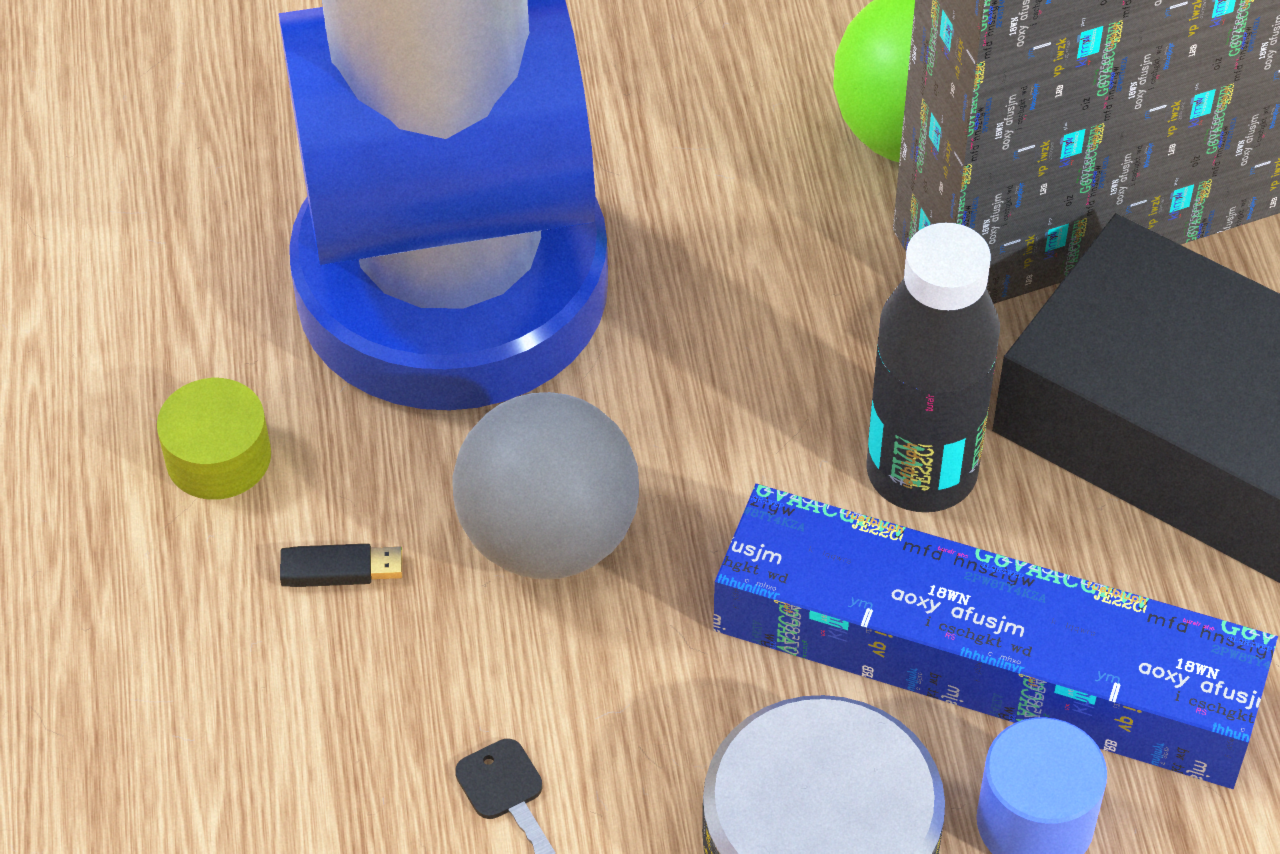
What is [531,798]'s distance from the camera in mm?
1040

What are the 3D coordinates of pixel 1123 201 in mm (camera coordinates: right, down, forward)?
(195, -91, 1153)

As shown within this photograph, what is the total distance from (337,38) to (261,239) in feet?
0.605

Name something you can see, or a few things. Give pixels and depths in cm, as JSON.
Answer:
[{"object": "box", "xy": [993, 633], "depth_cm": 104.0}, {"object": "bottle", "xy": [934, 372], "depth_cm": 104.3}]

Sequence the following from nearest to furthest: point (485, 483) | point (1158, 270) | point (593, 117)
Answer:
point (485, 483) < point (1158, 270) < point (593, 117)

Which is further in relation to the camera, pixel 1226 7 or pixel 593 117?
pixel 593 117

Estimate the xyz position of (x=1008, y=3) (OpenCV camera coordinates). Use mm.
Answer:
(133, -152, 1029)

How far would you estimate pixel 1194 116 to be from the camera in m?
1.126

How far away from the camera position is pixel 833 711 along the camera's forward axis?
1.022 m

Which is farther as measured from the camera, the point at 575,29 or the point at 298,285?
the point at 575,29

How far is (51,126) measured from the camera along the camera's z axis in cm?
123.9

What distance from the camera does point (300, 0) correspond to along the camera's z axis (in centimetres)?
128.2

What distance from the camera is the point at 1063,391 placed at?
3.579ft

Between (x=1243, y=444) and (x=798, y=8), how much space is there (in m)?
0.322

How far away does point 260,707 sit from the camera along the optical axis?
1.066m

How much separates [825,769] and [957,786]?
6.2 centimetres

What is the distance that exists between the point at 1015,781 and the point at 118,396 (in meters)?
0.398

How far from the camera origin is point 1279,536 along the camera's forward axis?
1.073 m
